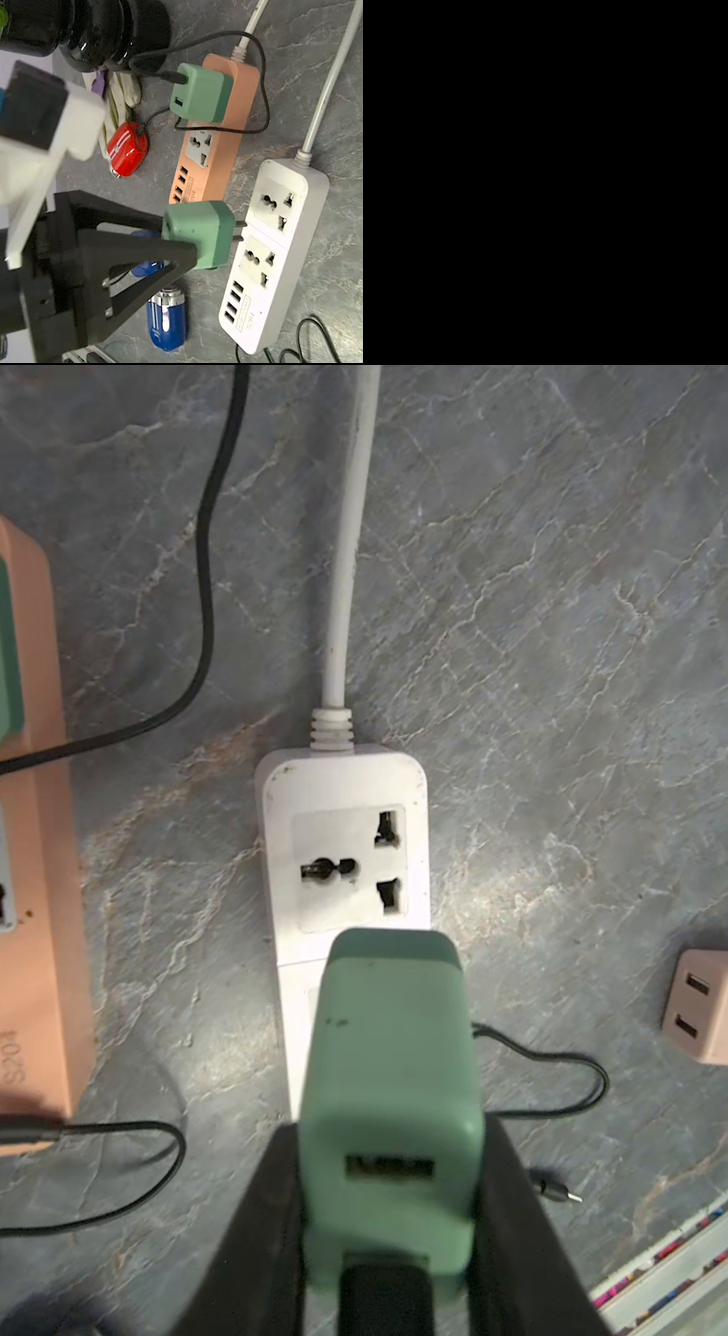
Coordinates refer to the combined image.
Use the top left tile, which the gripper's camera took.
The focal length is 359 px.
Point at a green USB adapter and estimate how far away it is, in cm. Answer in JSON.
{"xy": [199, 235], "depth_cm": 23.3}
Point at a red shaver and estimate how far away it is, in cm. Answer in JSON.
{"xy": [127, 148], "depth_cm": 46.4}
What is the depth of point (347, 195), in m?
0.28
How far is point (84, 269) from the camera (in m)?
0.19
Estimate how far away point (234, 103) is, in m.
0.33
